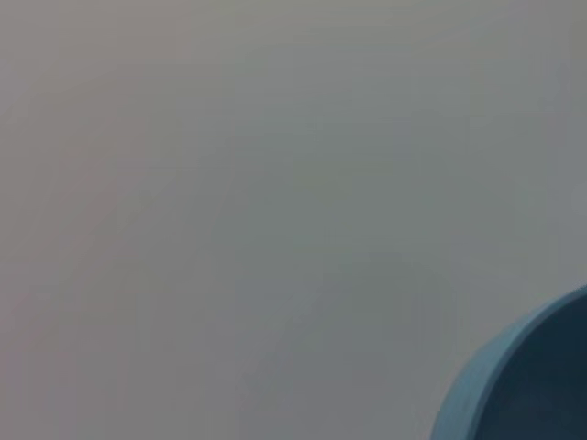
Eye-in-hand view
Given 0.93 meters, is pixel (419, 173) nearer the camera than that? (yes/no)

Yes.

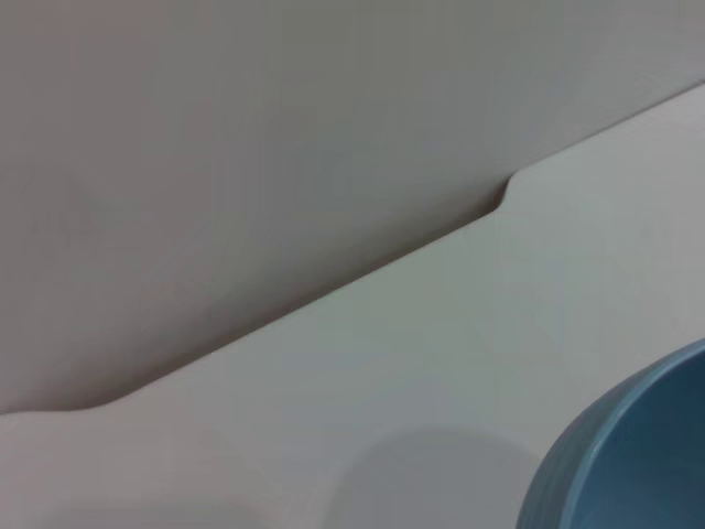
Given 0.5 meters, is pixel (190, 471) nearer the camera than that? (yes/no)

Yes.

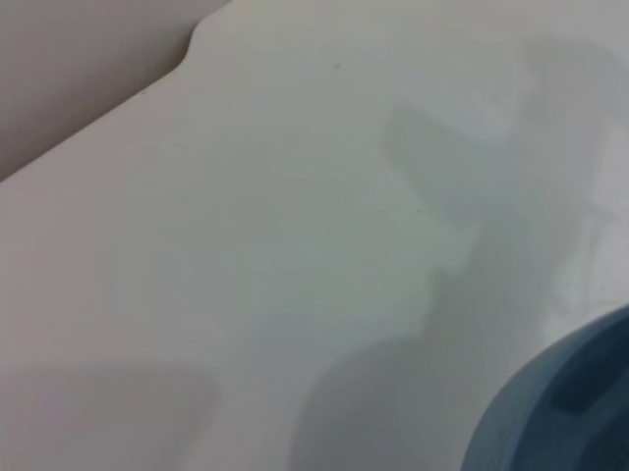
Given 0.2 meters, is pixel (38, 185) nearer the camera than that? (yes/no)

No.

